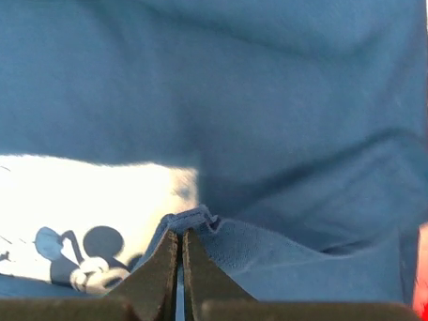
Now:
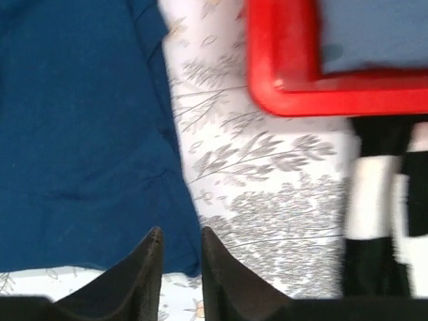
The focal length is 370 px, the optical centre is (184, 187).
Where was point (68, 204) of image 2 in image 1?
out of view
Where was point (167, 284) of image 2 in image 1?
out of view
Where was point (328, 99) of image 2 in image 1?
out of view
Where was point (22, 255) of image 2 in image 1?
out of view
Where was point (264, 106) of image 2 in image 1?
out of view
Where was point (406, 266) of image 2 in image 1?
out of view
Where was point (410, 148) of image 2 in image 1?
out of view
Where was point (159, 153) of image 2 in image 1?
out of view
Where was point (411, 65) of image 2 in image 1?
out of view
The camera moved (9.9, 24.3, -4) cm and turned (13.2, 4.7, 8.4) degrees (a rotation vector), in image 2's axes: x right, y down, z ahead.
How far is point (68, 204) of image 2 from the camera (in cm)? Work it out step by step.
In image 1: out of view, so can't triangulate
Estimated depth ≈ 27.5 cm
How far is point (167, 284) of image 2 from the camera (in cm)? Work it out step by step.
In image 1: out of view, so can't triangulate
Estimated depth ≈ 28.9 cm
